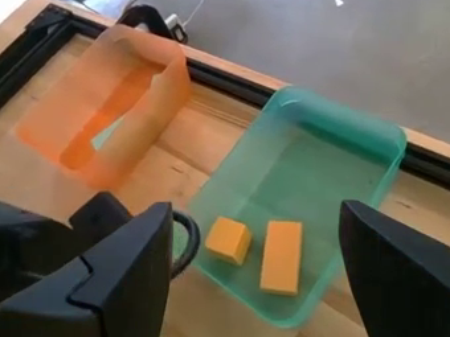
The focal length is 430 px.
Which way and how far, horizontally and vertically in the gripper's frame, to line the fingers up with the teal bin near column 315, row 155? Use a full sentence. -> Aligning the claw with the teal bin near column 315, row 155 in the gripper frame takes 85 millimeters to the right and 106 millimeters down.
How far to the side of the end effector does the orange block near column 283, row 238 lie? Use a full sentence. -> The lateral shift required before the jaws line up with the orange block near column 283, row 238 is 46 millimeters to the right.
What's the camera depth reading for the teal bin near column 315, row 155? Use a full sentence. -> In camera coordinates, the teal bin near column 315, row 155 has a depth of 432 millimeters.
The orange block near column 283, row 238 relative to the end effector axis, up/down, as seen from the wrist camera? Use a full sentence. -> To bring the jaws onto the orange block near column 283, row 238 vertically in the wrist view, the gripper should travel 156 millimeters down.
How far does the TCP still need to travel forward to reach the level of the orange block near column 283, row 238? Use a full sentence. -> Moving straight along its axis, the tool tip reaches the level of the orange block near column 283, row 238 after 233 millimeters.
